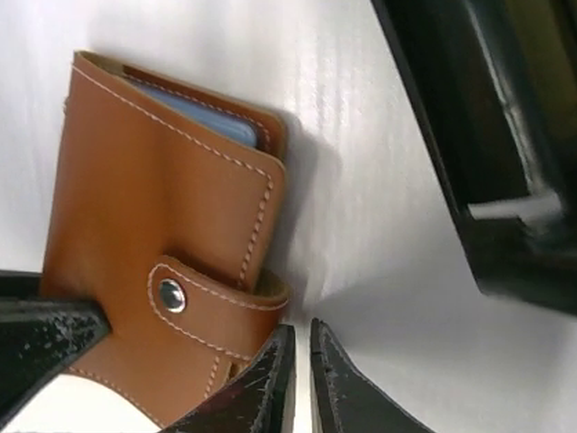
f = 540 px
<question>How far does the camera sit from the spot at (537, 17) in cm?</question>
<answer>8.1</answer>
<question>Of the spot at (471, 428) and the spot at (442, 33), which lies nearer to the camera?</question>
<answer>spot at (442, 33)</answer>
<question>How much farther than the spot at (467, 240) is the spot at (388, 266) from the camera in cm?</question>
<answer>4.5</answer>
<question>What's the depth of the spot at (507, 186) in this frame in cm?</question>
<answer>7.7</answer>
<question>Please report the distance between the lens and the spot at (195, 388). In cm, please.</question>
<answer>16.3</answer>
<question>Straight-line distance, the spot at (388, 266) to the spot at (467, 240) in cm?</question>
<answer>4.6</answer>
